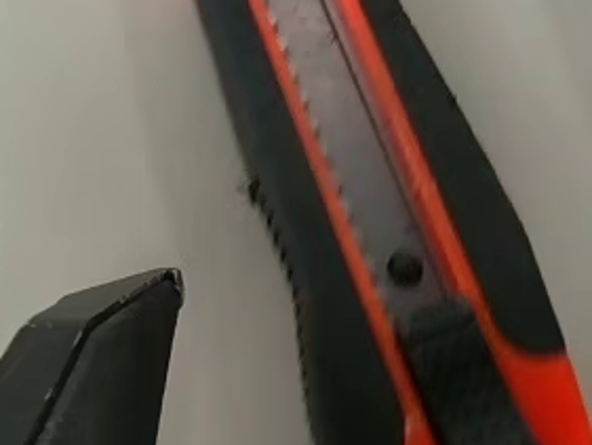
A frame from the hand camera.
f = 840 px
1. Checking: how far is the black-and-orange utility knife at (x=376, y=277) from my camera right now? Tell me briefly.
Estimated at 11.8 centimetres.
2. Please tell me the depth of the point at (x=182, y=100) as seen from the camera. Tell me briefly.
It's roughly 13.9 centimetres from the lens.
3. How far back from the lens is the point at (x=504, y=230)? Tell me briefly.
Depth: 12.1 centimetres.
